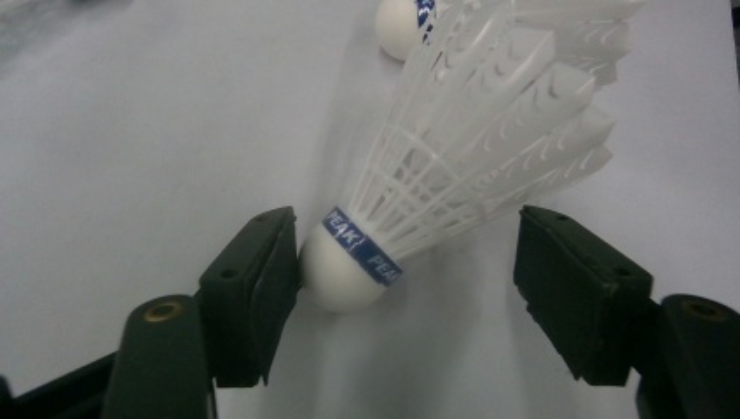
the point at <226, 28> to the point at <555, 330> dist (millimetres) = 157
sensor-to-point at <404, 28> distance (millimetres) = 132
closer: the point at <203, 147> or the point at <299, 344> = point at <299, 344>
